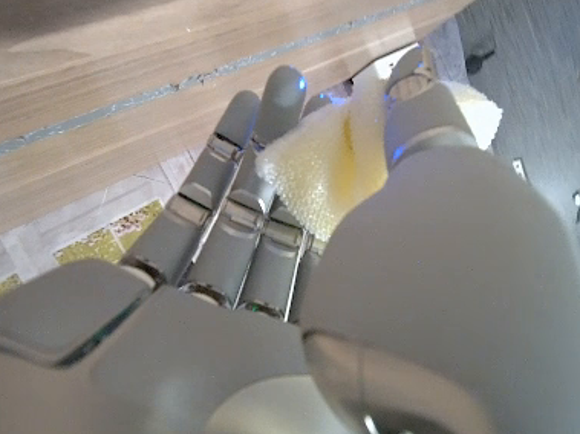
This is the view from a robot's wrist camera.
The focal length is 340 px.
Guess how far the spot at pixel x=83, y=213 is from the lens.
That's 43.3 centimetres.
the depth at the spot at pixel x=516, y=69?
Maybe 182.3 centimetres.
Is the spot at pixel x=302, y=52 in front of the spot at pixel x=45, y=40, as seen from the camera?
no
